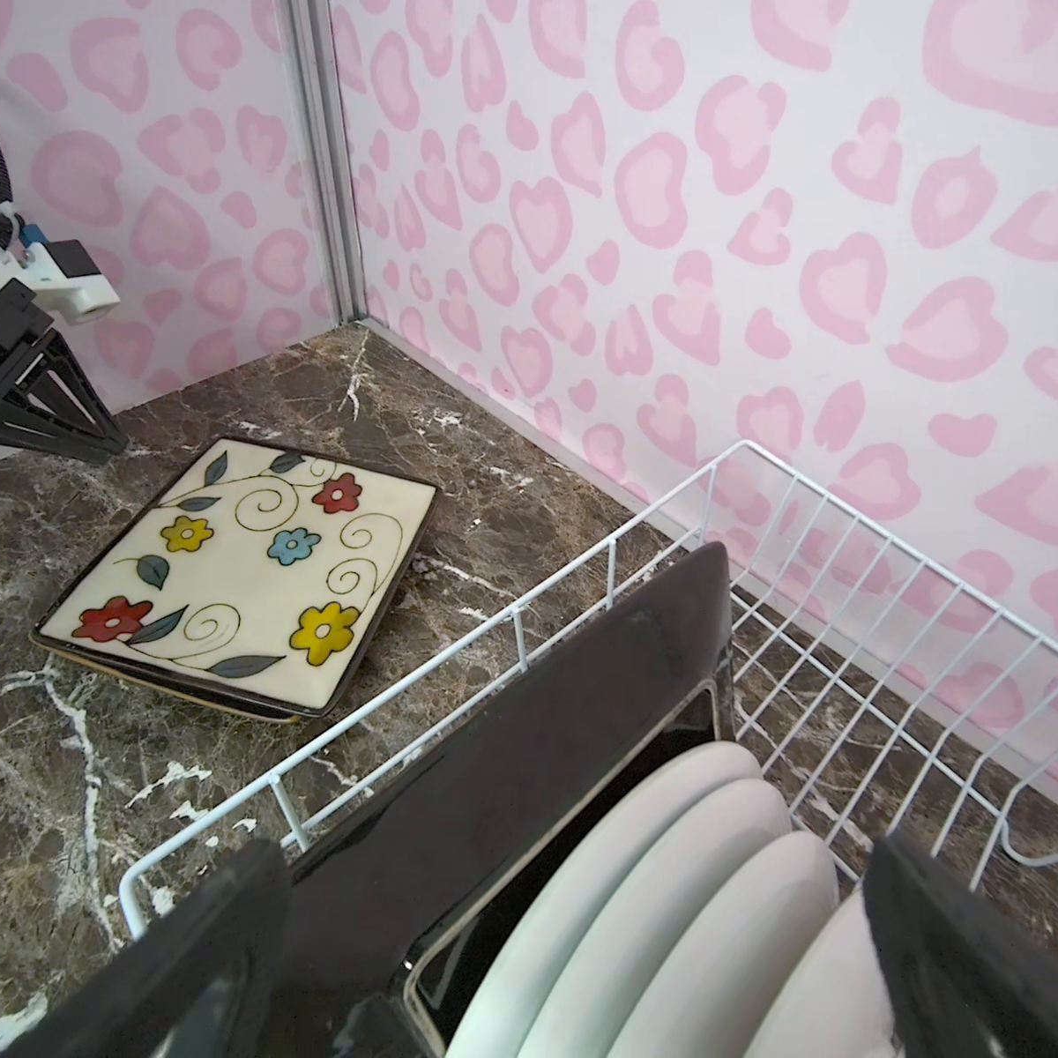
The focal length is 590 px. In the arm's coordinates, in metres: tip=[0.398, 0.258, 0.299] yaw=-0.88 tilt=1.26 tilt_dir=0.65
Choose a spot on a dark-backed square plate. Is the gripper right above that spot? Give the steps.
Dark-backed square plate: pixel (557, 734)
Where the gripper would land: (533, 1006)
Gap right in the picture ≈ 0.001 m
Gap up in the picture ≈ 0.061 m
Picture right, in the arm's axes = (cos(yaw), sin(yaw)) = (cos(-0.88), sin(-0.88)) = (0.637, -0.771)
Picture up, in the arm's axes = (-sin(yaw), cos(yaw)) = (0.771, 0.637)
Move = gap right × picture right + gap up × picture up = 0.001 × (0.637, -0.771) + 0.061 × (0.771, 0.637) = (0.048, 0.038) m
Goal = tip + move = (0.398, 0.258) + (0.048, 0.038) = (0.446, 0.296) m
Distance to move = √(0.048² + 0.038²) = 0.061 m
Lined up (within 0.02 m)? 0.061 ≥ 0.02, so no
